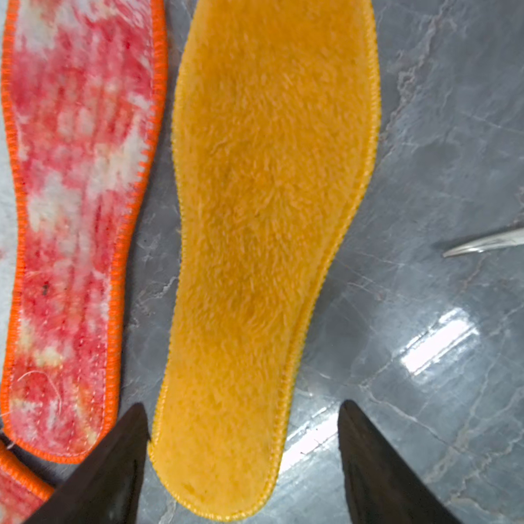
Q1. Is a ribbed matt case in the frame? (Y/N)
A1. N

Q2. Locate a fluffy orange-yellow insole and estimate the distance from the camera (cm).
A2. column 266, row 204, 11.4cm

